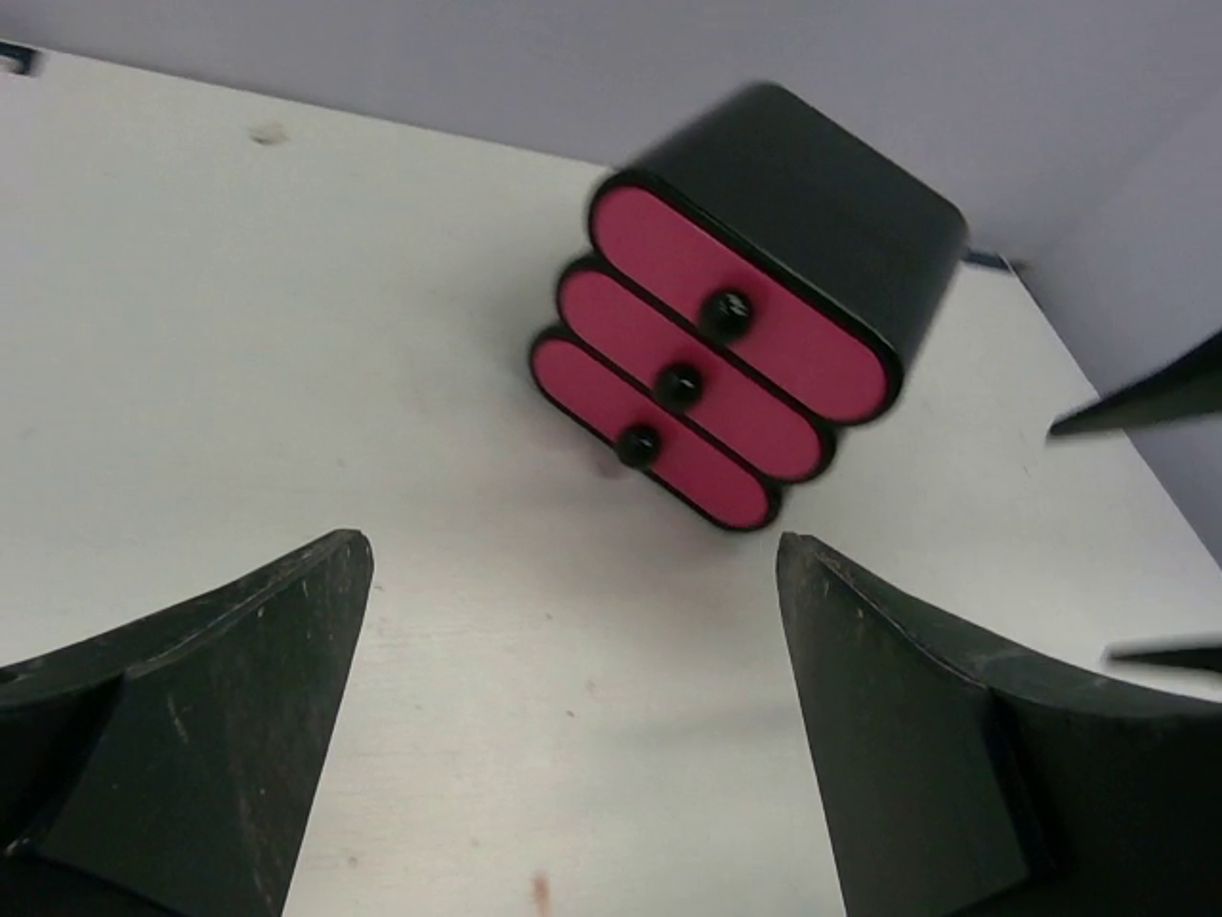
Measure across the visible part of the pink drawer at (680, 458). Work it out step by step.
Actual size ~ 18.5 cm
Endpoints: (533, 350), (767, 522)
Apparent size = sqrt((767 - 533)**2 + (522 - 350)**2) = 290 px
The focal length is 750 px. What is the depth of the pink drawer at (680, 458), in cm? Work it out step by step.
Distance = focal length * actual size / apparent size = 750 * 18.5 / 290 = 47.8 cm
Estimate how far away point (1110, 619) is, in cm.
58.9
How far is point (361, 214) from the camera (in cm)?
54.9
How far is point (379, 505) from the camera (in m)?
0.424
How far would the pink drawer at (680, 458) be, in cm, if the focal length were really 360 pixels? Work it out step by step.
Distance = focal length * actual size / apparent size = 360 * 18.5 / 290 = 23.0 cm
